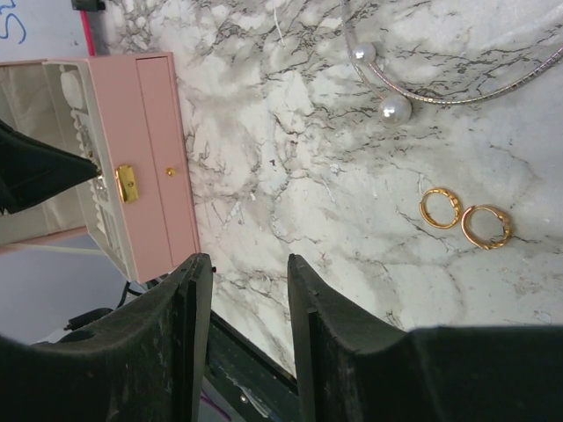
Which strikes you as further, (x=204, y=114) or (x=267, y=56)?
(x=204, y=114)

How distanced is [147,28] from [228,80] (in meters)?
0.149

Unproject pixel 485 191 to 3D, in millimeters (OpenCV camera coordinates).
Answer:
(91, -9, 175)

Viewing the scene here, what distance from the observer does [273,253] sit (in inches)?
12.86

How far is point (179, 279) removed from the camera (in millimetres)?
110

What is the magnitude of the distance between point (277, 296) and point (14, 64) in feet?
1.316

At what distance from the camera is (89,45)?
0.470m

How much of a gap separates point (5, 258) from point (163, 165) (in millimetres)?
512

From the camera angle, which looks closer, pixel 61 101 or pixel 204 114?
pixel 204 114

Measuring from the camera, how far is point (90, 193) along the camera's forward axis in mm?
493

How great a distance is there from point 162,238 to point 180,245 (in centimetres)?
2.6

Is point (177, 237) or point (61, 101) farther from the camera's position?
point (61, 101)

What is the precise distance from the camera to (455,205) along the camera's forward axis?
18.7cm

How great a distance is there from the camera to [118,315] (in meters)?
0.085

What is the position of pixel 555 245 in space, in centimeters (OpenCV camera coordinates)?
(11.2, 1.4, 16.0)

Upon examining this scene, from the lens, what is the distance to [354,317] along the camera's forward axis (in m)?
0.083

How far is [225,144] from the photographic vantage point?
333mm

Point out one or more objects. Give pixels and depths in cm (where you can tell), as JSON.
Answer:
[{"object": "marble table", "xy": [281, 176], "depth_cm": 28.6}, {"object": "pearl-tipped wire bangle", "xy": [396, 109]}]
